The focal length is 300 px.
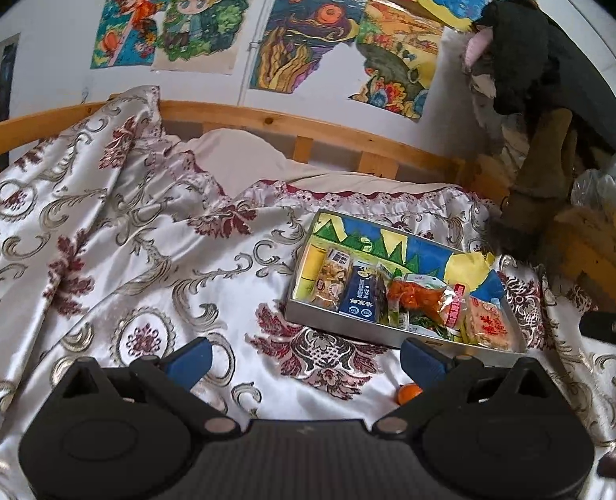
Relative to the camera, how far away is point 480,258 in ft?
1.707

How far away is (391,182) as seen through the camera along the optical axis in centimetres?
78.6

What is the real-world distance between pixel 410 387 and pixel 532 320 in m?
0.309

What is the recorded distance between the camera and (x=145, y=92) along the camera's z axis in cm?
58.3

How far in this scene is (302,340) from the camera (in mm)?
338

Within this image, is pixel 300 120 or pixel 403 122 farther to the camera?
pixel 403 122

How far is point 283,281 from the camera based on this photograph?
1.335 ft

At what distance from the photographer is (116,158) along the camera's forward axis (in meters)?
0.418

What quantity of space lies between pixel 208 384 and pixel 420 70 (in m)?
0.970

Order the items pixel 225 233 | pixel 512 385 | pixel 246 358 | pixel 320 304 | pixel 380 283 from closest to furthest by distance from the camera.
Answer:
pixel 512 385 → pixel 246 358 → pixel 320 304 → pixel 380 283 → pixel 225 233

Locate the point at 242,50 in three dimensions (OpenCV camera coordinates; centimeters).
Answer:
(-18.8, -58.2, 69.6)

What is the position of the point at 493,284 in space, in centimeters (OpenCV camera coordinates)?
(34.7, 6.0, 47.0)

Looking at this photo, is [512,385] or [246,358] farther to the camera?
[246,358]

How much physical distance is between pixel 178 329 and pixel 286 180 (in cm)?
50.4

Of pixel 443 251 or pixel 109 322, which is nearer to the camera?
pixel 109 322

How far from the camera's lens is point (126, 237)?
0.353m

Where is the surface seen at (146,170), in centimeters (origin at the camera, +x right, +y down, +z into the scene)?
(-33.6, -17.0, 53.4)

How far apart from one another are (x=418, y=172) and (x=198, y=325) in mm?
791

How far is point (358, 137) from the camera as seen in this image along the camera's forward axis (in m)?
0.795

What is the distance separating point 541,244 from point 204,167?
0.807 meters

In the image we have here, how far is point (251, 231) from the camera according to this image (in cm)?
51.1

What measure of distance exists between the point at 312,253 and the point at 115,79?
2.782 ft

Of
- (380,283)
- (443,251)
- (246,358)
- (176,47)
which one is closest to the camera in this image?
(246,358)
